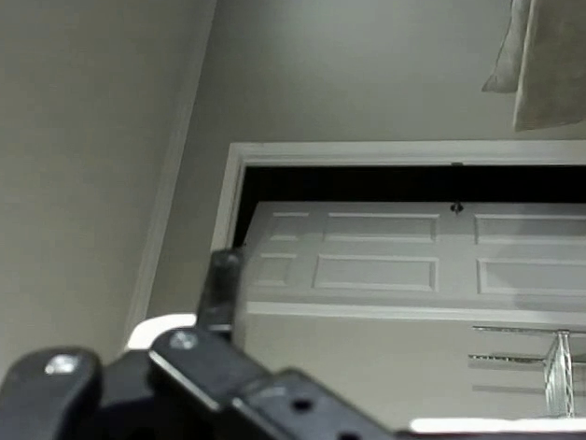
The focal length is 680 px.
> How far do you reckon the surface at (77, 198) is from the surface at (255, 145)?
1.11 metres
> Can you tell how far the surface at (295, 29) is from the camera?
3.95 metres
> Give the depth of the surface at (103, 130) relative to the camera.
2.98 metres
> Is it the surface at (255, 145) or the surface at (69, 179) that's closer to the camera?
The surface at (69, 179)
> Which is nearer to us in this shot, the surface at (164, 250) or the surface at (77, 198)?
The surface at (77, 198)
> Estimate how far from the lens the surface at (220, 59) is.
3.98 metres
